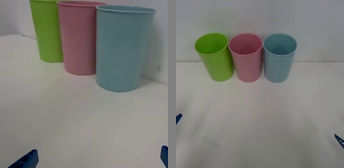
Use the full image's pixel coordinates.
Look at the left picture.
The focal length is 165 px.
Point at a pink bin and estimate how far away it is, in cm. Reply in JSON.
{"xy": [78, 38], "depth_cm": 52.2}
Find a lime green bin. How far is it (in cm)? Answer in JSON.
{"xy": [44, 29], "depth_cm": 60.9}
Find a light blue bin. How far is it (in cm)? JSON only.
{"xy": [122, 50], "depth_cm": 44.0}
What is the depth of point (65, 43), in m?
0.556
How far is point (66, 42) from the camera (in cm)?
55.0
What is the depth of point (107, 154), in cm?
31.9
